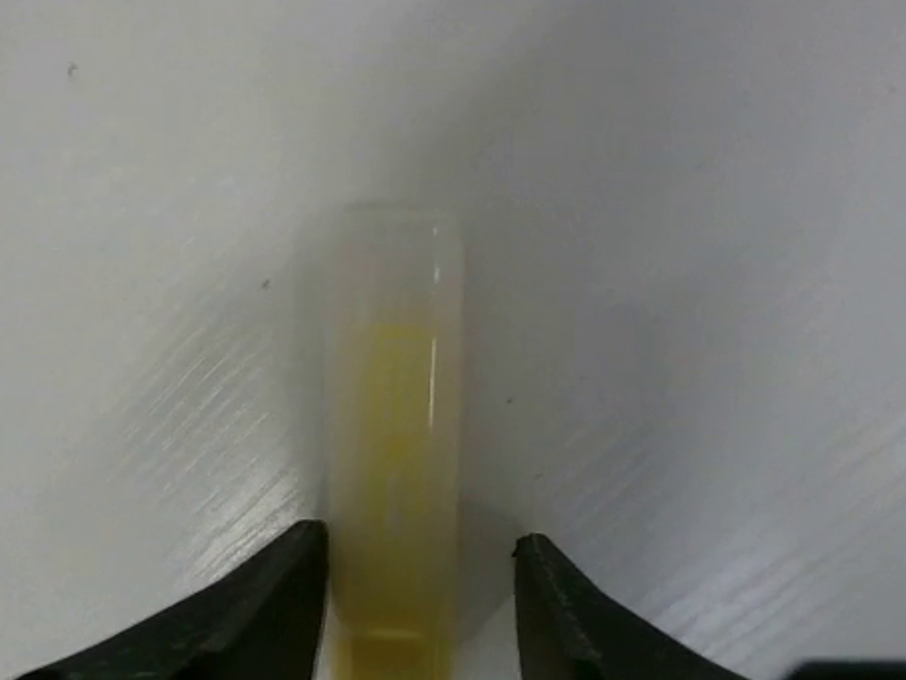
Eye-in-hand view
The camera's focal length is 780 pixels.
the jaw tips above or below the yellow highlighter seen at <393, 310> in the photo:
below
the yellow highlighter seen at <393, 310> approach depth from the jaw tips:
3 cm
